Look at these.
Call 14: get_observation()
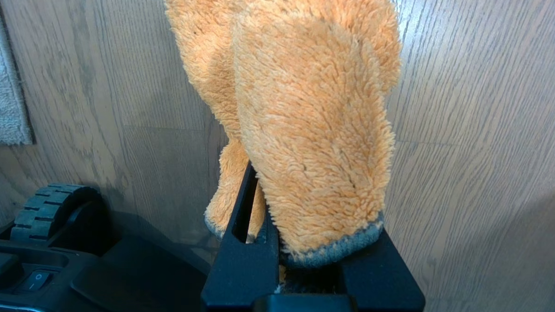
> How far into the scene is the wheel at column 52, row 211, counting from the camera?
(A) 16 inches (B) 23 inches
A
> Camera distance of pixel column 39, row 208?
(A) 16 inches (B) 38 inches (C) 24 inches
A
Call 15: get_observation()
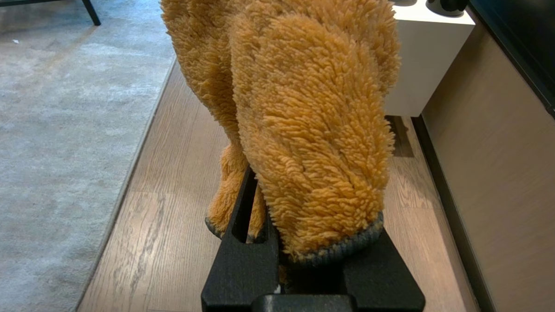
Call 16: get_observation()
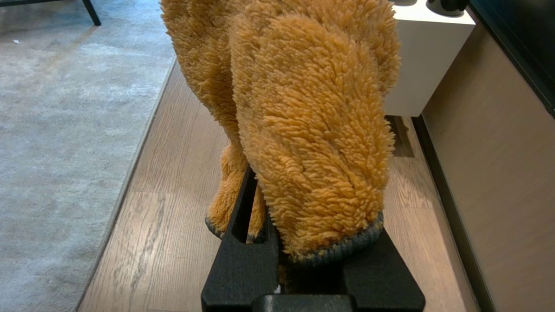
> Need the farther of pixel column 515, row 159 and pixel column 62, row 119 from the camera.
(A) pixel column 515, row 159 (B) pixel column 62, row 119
B
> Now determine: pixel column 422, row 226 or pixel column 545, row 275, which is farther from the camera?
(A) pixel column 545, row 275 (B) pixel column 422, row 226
B
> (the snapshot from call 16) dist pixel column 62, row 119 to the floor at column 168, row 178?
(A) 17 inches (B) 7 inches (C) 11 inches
A
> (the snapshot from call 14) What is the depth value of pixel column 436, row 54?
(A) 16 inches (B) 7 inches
A
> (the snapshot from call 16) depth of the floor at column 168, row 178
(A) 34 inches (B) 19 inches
A
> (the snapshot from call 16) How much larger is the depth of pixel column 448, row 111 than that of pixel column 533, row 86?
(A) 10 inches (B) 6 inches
A
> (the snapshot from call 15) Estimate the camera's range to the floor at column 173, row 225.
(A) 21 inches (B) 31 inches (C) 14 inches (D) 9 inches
B
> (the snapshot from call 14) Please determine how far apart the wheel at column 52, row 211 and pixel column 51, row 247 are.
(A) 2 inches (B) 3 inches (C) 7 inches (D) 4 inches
B
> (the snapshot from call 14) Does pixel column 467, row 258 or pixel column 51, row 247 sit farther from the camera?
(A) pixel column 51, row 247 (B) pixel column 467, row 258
B
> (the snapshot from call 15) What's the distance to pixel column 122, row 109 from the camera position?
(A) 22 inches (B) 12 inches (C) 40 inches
C
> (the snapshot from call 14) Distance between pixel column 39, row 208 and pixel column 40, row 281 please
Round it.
5 inches
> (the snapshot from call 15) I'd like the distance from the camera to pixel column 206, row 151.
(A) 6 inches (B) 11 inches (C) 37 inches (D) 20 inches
C
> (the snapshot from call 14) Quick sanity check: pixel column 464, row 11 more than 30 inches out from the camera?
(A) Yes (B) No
B
